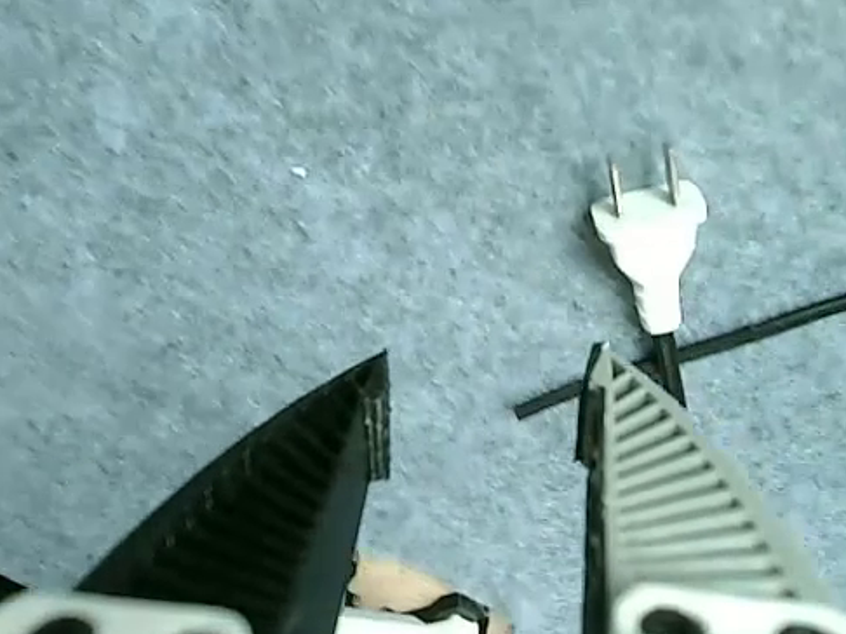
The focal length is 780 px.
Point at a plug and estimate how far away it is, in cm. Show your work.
Pixel: (646, 225)
Edge pixels: (616, 259), (706, 214)
Span in the image = sqrt((706 - 616)^2 + (259 - 214)^2) = 101 px
Actual span: about 2.4 cm
Depth = focal length * actual span / span in the image = 780 * 2.4 / 101 = 18.5 cm
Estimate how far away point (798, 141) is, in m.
0.17
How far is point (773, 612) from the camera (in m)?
0.08
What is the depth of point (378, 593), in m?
0.27
